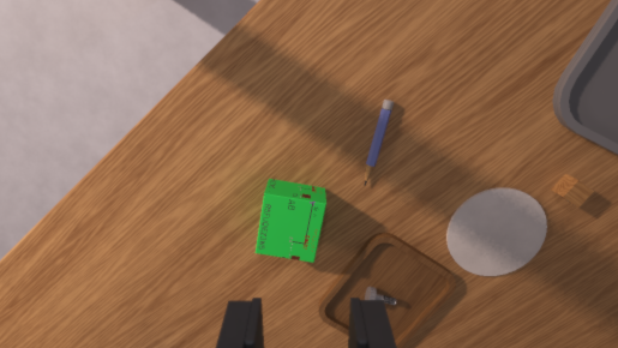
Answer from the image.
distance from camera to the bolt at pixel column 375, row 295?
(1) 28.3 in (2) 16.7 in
2
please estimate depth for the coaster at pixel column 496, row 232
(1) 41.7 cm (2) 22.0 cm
1
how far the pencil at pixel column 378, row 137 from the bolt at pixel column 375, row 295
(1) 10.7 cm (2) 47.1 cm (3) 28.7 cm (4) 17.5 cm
4
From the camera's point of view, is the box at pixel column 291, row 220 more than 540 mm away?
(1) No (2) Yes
1
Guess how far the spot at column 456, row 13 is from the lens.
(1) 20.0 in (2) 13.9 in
2
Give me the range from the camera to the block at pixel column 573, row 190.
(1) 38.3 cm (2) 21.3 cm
1
